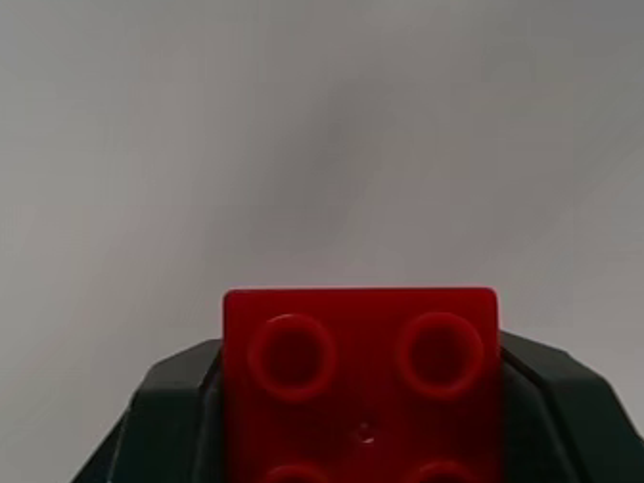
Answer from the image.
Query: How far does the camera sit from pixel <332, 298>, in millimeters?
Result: approximately 85 mm
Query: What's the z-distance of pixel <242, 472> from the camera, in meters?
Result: approximately 0.082 m
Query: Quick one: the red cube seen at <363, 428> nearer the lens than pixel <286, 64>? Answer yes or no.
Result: yes
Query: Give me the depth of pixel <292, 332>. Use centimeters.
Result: approximately 8.4 cm
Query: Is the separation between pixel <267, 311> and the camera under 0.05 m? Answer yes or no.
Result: no
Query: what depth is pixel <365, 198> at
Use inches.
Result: approximately 6.7 in
